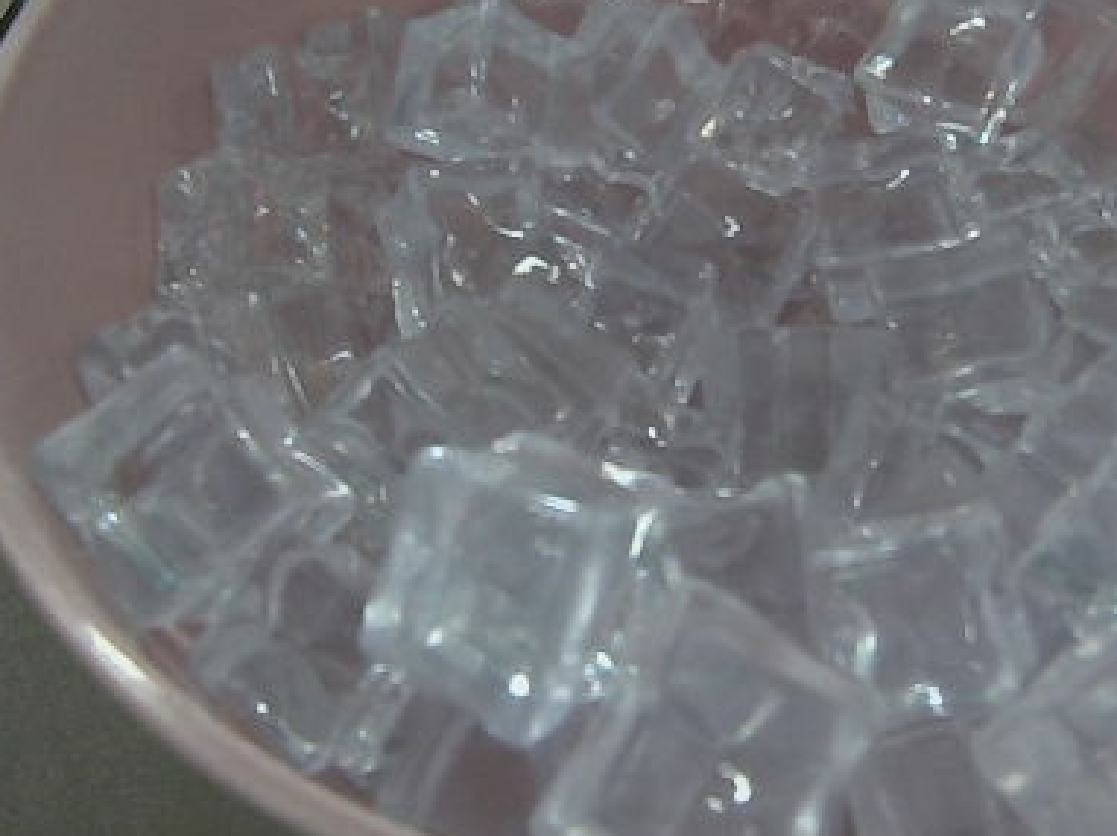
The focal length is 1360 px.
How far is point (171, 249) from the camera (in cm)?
18.8
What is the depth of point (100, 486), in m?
0.141
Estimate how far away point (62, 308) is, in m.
0.163
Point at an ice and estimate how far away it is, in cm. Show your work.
Pixel: (697, 781)
Opposite edges: (602, 705), (826, 825)
Size in pixels = √((826 − 602)² + (825 − 705)²) = 254 px
True size ≈ 2.4 cm
Distance from the camera = focal length × true size / size in pixels = 1360 × 2.4 / 254 = 12.9 cm
